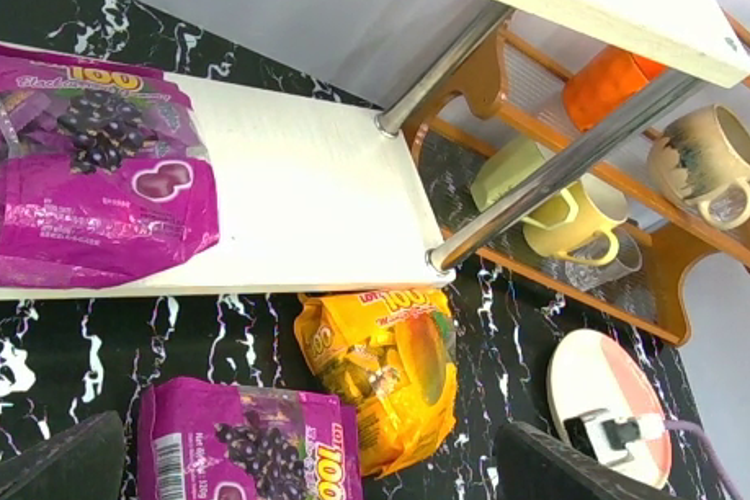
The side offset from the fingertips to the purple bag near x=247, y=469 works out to 4.7 cm to the left.
